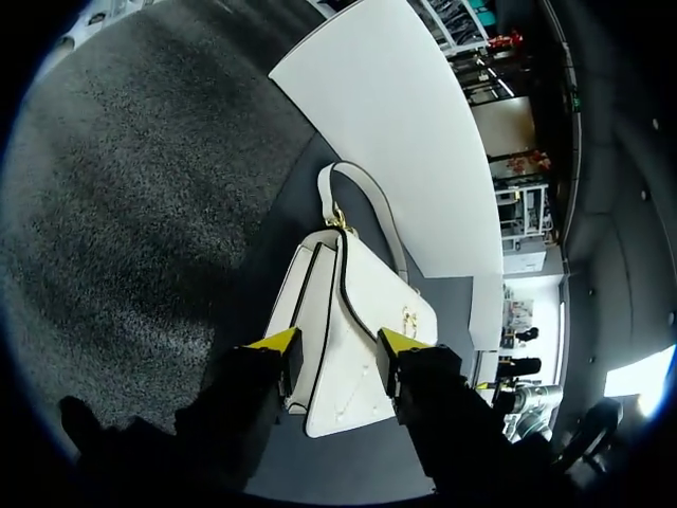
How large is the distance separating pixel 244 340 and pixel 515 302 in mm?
6035

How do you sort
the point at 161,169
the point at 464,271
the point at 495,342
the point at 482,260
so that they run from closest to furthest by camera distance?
the point at 161,169, the point at 482,260, the point at 464,271, the point at 495,342

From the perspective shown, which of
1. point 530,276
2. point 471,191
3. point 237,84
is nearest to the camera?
point 237,84

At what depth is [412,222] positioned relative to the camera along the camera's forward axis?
270 mm

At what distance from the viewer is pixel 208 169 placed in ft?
0.423

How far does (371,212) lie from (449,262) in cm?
14.7

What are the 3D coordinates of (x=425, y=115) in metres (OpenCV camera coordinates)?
(0.073, -0.114, 0.152)

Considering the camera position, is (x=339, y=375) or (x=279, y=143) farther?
(x=279, y=143)

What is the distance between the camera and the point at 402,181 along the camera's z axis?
0.222 m

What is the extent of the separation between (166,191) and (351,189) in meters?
0.189

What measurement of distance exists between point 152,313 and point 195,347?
3.5 centimetres

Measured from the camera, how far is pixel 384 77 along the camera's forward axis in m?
0.135

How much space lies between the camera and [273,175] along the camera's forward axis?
0.171 m

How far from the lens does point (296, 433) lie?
15.6 cm

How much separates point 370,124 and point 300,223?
0.365 feet

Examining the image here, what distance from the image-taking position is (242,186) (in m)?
0.149

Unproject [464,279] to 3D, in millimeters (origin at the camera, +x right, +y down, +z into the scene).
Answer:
(450, 98, 702)

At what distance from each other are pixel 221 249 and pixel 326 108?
0.155 m

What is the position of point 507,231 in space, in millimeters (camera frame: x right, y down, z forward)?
(3070, -383, 3214)

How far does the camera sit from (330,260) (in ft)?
0.453

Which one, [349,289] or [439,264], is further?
[439,264]

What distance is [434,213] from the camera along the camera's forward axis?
24.1cm

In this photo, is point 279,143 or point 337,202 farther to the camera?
point 337,202
